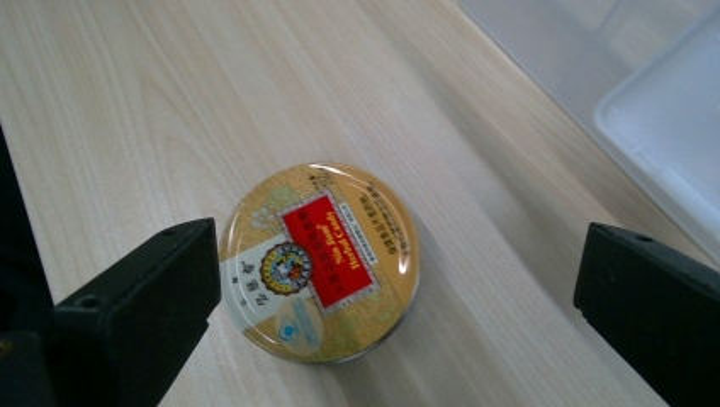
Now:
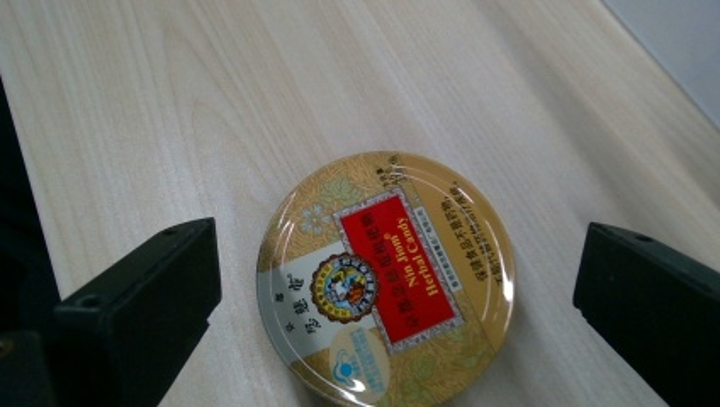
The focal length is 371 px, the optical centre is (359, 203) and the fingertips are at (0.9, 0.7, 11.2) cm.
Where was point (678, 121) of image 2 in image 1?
[554, 126]
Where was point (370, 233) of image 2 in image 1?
[305, 225]
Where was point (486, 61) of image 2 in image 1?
[404, 90]
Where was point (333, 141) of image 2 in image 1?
[282, 160]
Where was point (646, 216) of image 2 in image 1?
[534, 201]
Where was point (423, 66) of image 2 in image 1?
[353, 97]
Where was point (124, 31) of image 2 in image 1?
[108, 84]
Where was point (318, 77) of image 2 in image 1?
[268, 111]
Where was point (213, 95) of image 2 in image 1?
[182, 131]
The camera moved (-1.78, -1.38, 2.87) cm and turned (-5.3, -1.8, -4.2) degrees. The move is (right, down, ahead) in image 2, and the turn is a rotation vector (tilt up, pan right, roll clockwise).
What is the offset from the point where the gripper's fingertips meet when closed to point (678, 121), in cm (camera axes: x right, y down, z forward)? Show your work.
Same point in image 1: (554, 126)
Lens distortion: small
With the camera's turn undone = (554, 126) rotated by (5.3, 1.8, 4.2) degrees = (580, 103)
Disparity in x = 580 − 678 = -98 px
Pixels from centre = 580 − 359 = 221 px
Depth = (focal length × move right − pixels from centre × move ahead) ÷ disparity = (371 × (-1.78) − 221 × 2.87) ÷ (-98) = (-660.38 − 634.27) ÷ (-98) = -1294.65 ÷ (-98) = 13.2 cm
Right of the camera ≈ 11.5 cm
Down from the camera ≈ -3.0 cm
From the fingertips = (right, down, depth) − fingertips = (11.5, -3.0, 13.2) − (0.9, 0.7, 11.2) = (10.6, -3.7, 2.0) cm
Between the fingers? no
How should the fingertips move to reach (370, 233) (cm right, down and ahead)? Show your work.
Same point in image 1: (305, 225)
Lens distortion: small
With the camera's turn undone = (305, 225) rotated by (5.3, 1.8, 4.2) degrees = (317, 187)
Disparity in x = 317 − 370 = -53 px
Pixels from centre = 317 − 359 = -42 px
Depth = (focal length × move right − pixels from centre × move ahead) ÷ disparity = (371 × (-1.78) − (-42) × 2.87) ÷ (-53) = (-660.38 − (-120.54)) ÷ (-53) = -539.84 ÷ (-53) = 10.2 cm
Right of the camera = (x − centre x) × depth ÷ focal length = (370 − 359) × 10.2 ÷ 371 = 0.3 cm
Down from the camera = (y − centre y) × depth ÷ focal length = (233 − 203) × 10.2 ÷ 371 = 0.8 cm
From the fingertips = (right, down, depth) − fingertips = (0.3, 0.8, 10.2) − (0.9, 0.7, 11.2) = (-0.6, 0.1, -1.0) cm
Between the fingers? yes
